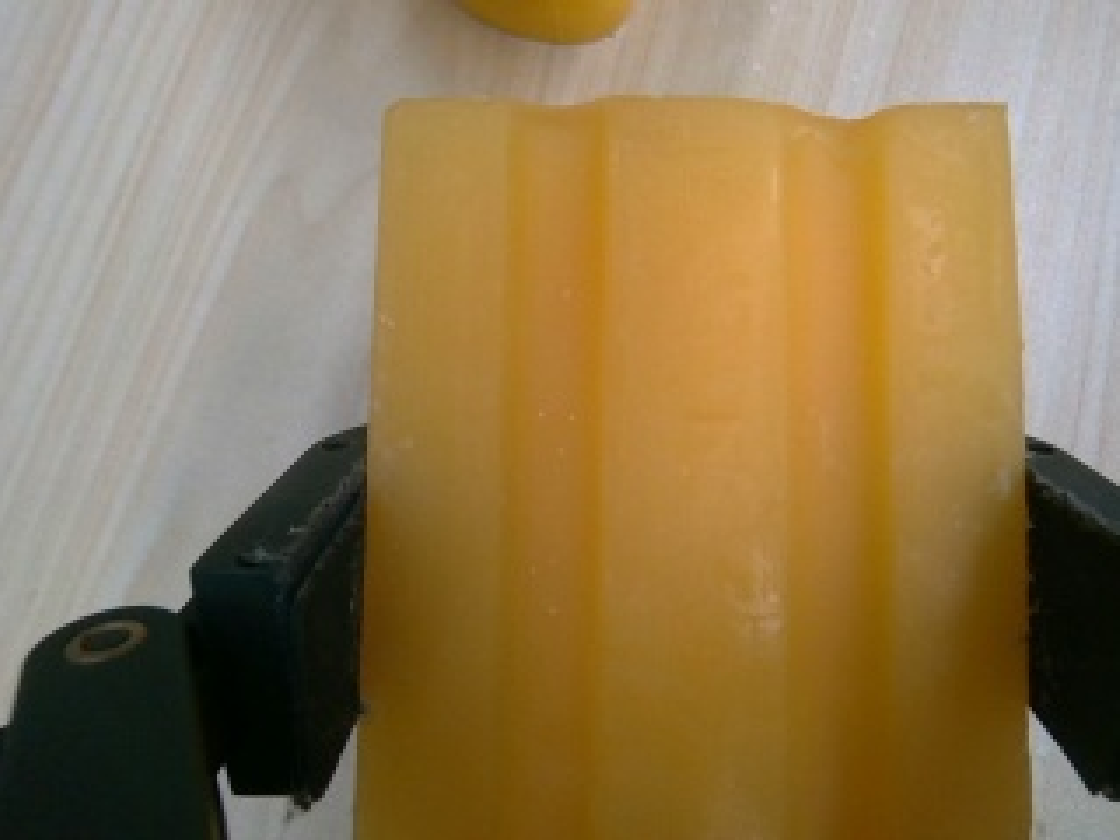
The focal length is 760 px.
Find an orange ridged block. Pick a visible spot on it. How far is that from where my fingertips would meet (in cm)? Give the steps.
Where the fingertips would meet: pixel (674, 470), depth ≈ 11.4 cm
Orange ridged block: pixel (691, 474), depth ≈ 7.5 cm
Ahead = object depth - fingertip depth = 7.5 - 11.4 = -3.9 cm
Right of the fingertips ≈ -0.2 cm
Down from the fingertips ≈ -0.2 cm
Straight-line distance = √(ahead² + right² + down²) = √((-3.9)² + (-0.2)² + (-0.2)²) = 3.9 cm
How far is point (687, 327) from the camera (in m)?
0.076
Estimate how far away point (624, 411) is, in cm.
7.6
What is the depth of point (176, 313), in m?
0.162
